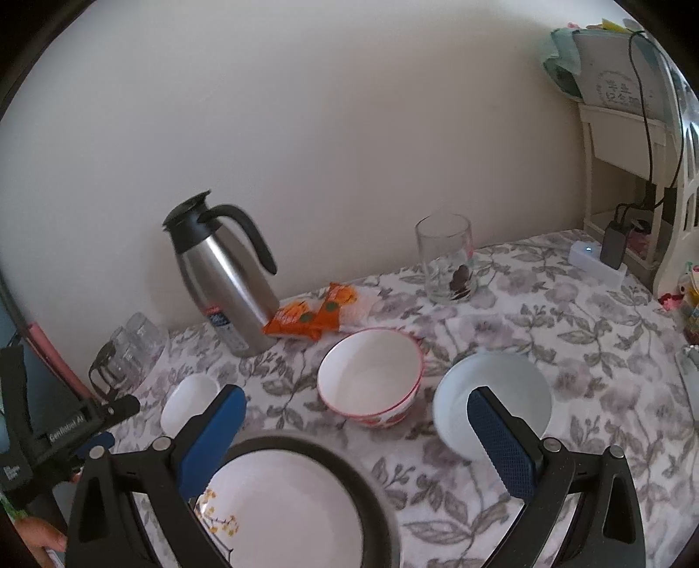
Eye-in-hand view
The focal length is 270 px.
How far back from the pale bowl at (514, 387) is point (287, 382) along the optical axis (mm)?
Approximately 137 mm
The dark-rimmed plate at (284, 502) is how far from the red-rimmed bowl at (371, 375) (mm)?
Approximately 186 mm
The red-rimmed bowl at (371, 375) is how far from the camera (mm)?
Approximately 330 mm
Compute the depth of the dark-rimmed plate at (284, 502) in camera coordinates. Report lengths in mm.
Approximately 207 mm
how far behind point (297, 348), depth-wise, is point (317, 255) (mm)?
Approximately 103 mm
